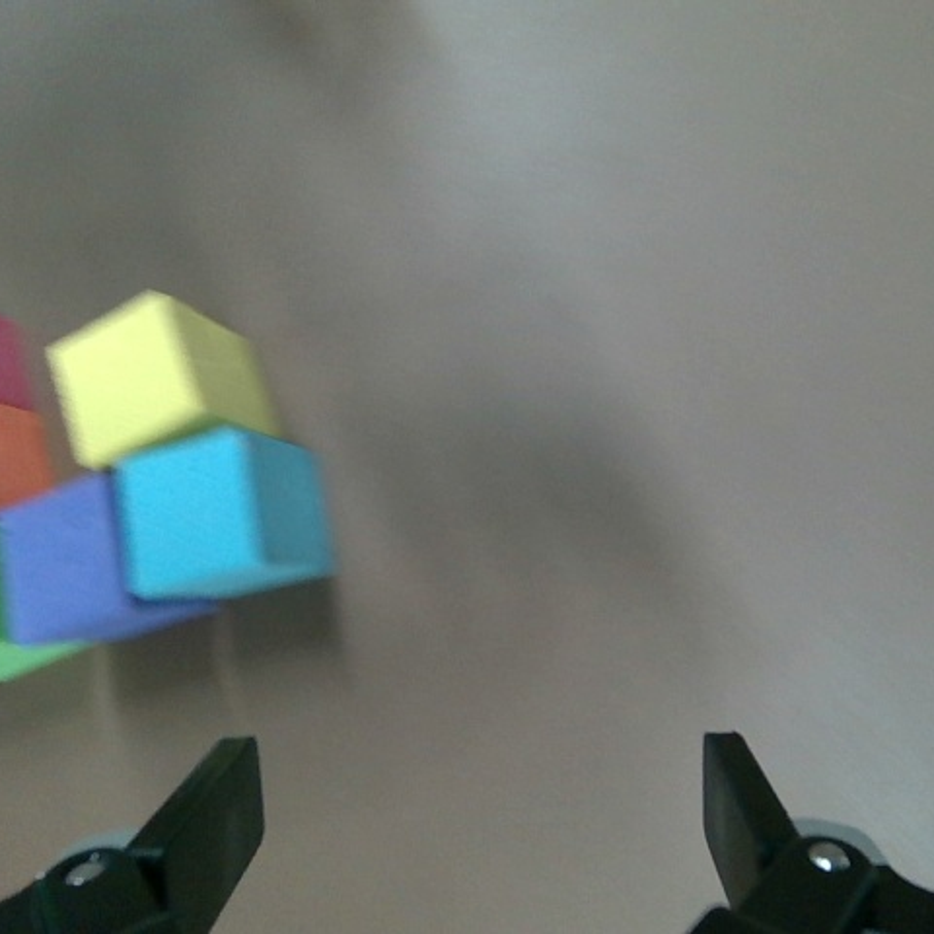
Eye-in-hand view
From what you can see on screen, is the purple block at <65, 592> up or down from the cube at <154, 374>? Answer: down
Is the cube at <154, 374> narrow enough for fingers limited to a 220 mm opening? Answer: yes
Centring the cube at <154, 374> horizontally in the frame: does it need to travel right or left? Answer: right
